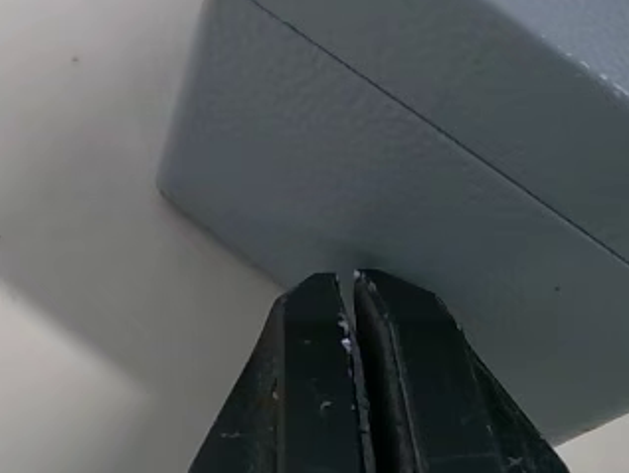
| nearer of the spot at pixel <230, 200> and the spot at pixel <566, 268> | the spot at pixel <566, 268> |
| the spot at pixel <173, 418> camera depth | 10.5 centimeters |
| larger camera distance the spot at pixel <149, 371> or the spot at pixel <406, 157> | the spot at pixel <149, 371> |
| the spot at pixel <212, 70> z-depth | 8.9 centimeters |
| the spot at pixel <16, 123> observed depth | 12.0 centimeters |
